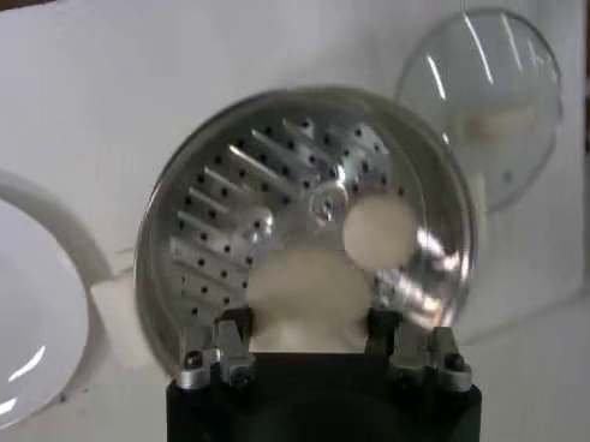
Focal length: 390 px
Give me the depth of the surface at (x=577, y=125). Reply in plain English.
The surface at (x=577, y=125) has a depth from the camera of 618 mm.

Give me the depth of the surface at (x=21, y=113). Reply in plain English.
The surface at (x=21, y=113) has a depth from the camera of 426 mm.

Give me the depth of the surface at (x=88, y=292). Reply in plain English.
The surface at (x=88, y=292) has a depth from the camera of 485 mm.

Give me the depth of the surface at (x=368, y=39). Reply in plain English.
The surface at (x=368, y=39) has a depth from the camera of 505 mm.

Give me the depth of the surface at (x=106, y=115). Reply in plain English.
The surface at (x=106, y=115) has a depth from the camera of 448 mm.

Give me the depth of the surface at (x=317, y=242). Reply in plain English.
The surface at (x=317, y=242) has a depth from the camera of 392 mm.

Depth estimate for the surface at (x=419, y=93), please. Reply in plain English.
From where the picture was taken, the surface at (x=419, y=93) is about 539 mm away.

